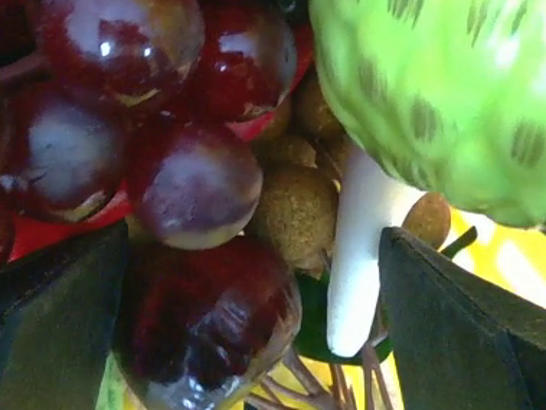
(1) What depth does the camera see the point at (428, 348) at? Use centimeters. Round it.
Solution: 11 centimeters
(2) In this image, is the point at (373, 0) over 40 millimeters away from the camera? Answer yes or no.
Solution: yes
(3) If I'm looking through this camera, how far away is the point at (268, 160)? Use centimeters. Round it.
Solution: 15 centimeters
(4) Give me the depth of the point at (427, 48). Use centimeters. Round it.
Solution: 6 centimeters
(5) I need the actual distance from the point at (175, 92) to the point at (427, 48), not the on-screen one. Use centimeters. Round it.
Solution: 3 centimeters
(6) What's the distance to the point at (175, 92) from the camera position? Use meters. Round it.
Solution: 0.07 meters
